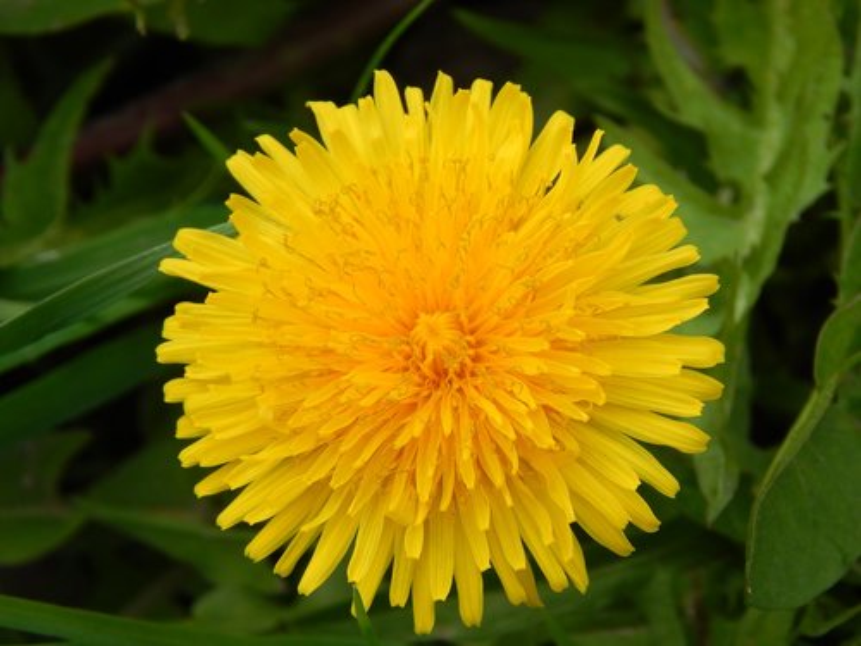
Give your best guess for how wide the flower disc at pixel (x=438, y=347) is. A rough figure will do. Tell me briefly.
Something like 4 centimetres.

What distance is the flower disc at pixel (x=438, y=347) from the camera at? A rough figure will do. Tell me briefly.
The camera is 12 centimetres from the flower disc at pixel (x=438, y=347).

